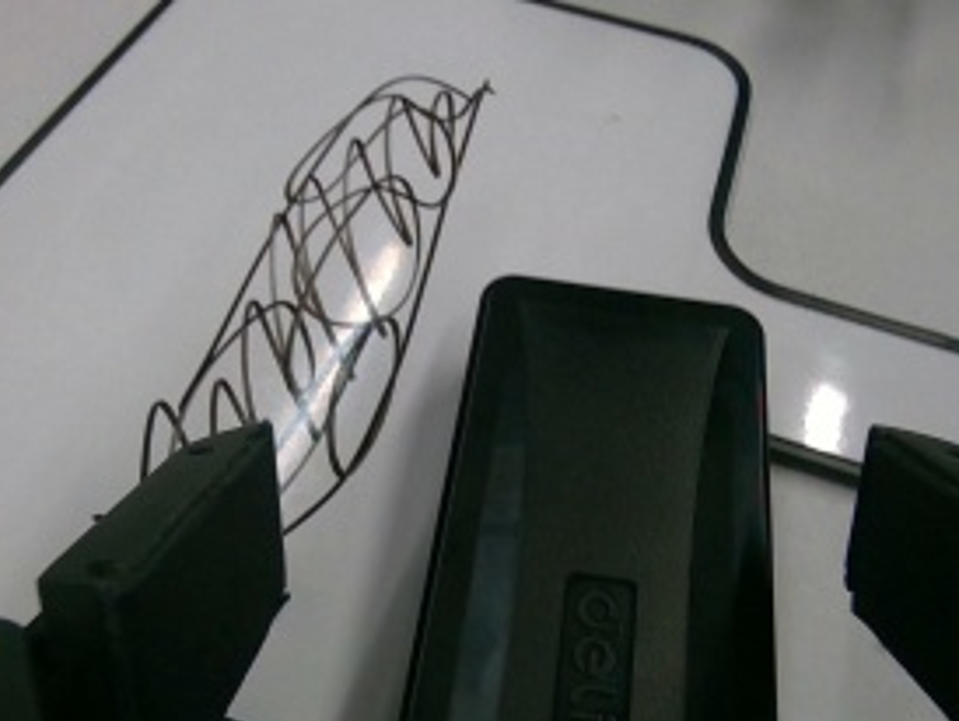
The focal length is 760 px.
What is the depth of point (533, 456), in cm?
11.4
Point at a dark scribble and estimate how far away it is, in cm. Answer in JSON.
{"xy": [344, 299], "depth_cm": 16.2}
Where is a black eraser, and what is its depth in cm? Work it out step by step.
Pixel: (600, 561)
Edges: (432, 558), (771, 558)
Span in the image = 771 - 432 = 339 px
Physical span ≈ 4.9 cm
Distance = focal length × physical span / span in the image = 760 × 4.9 / 339 = 11.0 cm
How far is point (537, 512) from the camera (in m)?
0.110
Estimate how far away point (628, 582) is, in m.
0.106
